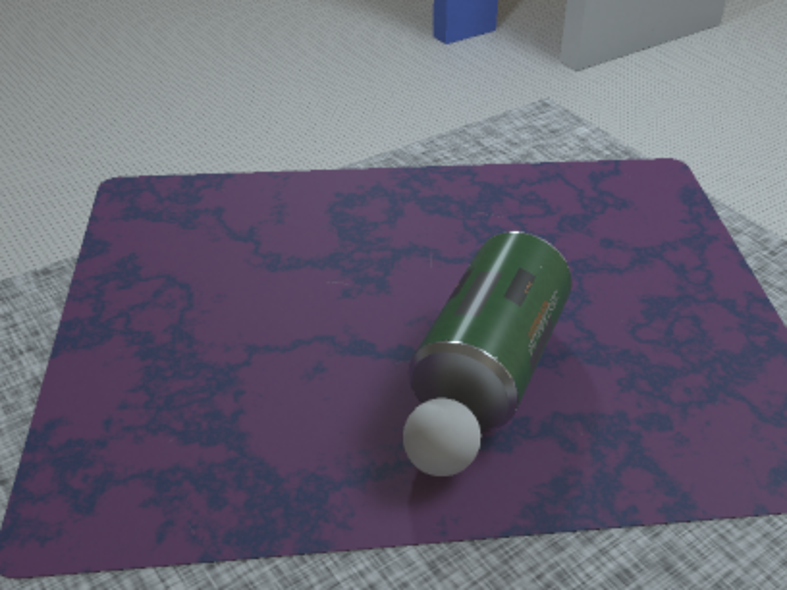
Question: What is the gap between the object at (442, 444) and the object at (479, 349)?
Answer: 0.004 meters

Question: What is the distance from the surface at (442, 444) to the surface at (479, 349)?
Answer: 0.055 meters

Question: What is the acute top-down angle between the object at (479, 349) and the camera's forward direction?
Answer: 24°

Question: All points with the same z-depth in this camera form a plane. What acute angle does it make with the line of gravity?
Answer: 39°

